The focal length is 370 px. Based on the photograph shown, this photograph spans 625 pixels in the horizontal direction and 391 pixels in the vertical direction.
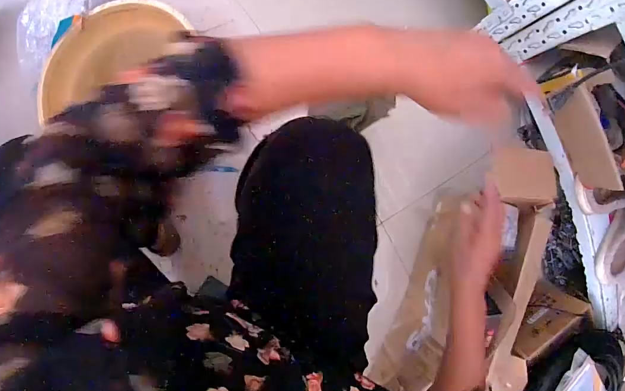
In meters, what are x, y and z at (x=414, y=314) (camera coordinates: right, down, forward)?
(0.229, 0.252, 0.750)

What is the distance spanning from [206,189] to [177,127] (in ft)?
1.985

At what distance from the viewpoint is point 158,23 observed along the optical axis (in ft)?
2.145

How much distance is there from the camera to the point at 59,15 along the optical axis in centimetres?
54.9

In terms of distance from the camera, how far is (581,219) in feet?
2.060

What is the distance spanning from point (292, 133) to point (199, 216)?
0.480 m

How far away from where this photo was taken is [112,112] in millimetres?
188

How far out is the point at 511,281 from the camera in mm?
647

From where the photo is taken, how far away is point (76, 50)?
0.610 m

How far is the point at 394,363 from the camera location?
740 millimetres

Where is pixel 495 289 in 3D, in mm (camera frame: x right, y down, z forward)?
(372, 173, 648)

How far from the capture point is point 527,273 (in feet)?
2.094

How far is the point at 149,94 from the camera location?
19.0 cm

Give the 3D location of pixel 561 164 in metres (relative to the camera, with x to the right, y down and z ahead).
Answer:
(0.512, -0.077, 0.618)
